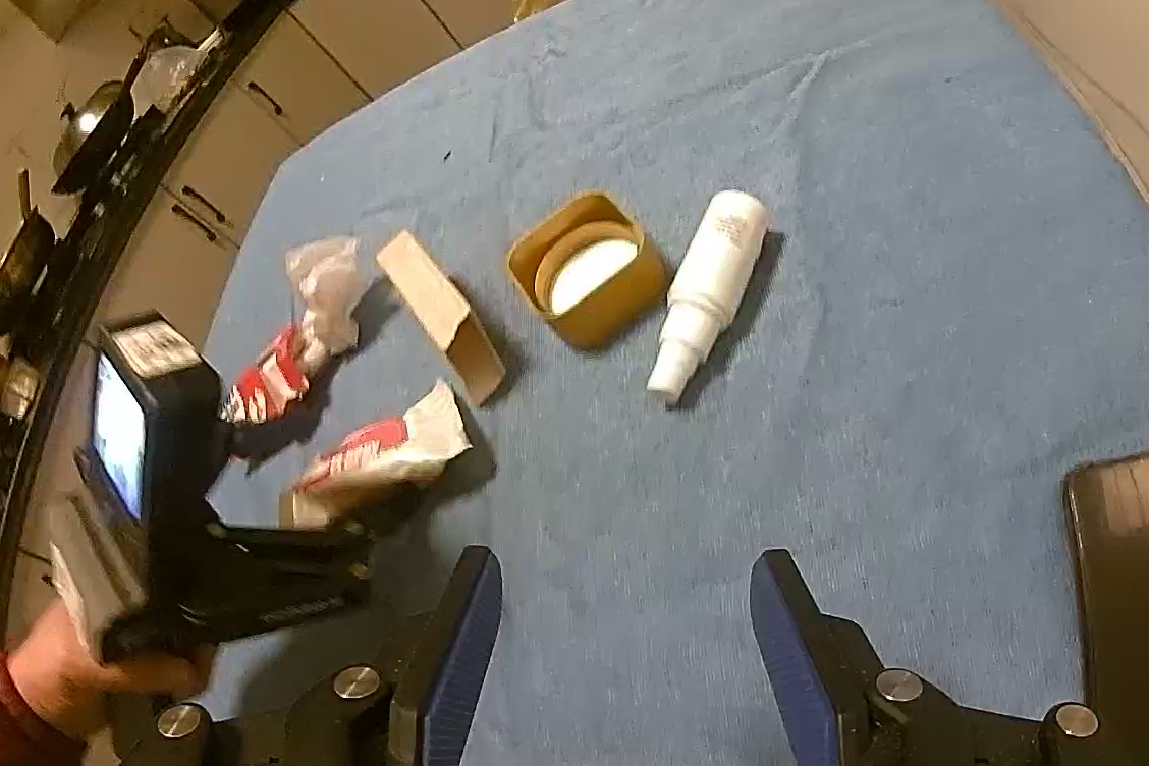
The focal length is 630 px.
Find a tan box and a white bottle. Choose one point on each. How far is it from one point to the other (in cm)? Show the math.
Tan box: at (428, 291), depth: about 30.4 cm
White bottle: at (722, 255), depth: about 26.0 cm
Difference across the image: about 14.1 cm
Depth difference = 30.4 - 26.0 = 4.4 cm
Straight-line distance = sqrt(difference across the image^2 + depth difference^2) = sqrt(14.1^2 + 4.4^2) = 14.8 cm
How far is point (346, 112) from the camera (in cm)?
157.3
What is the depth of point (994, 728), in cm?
6.9
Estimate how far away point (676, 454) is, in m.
0.257
